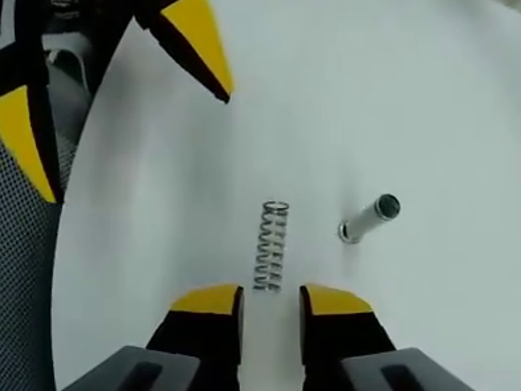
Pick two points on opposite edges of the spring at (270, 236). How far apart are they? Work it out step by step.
Physical span ≈ 5.4 cm
Endpoints: (266, 290), (274, 200)
Span in pixels = sqrt((274 - 266)^2 + (290 - 200)^2) = 90 px
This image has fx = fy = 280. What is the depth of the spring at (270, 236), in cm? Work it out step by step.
Distance = focal length * physical span / span in pixels = 280 * 5.4 / 90 = 16.8 cm
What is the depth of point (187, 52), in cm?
10.5
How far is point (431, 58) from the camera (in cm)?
23.1
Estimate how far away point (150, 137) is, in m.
0.19
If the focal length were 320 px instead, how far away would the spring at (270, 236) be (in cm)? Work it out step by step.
Distance = focal length * physical span / span in pixels = 320 * 5.4 / 90 = 19.2 cm
